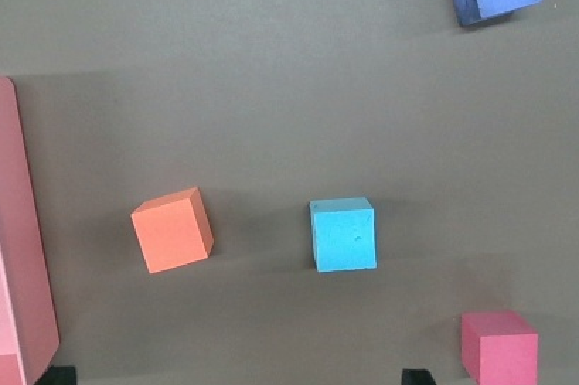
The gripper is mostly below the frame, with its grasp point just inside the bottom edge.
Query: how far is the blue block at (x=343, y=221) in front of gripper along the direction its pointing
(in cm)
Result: About 35.7 centimeters
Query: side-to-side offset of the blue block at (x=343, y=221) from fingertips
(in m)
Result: 0.073 meters to the right
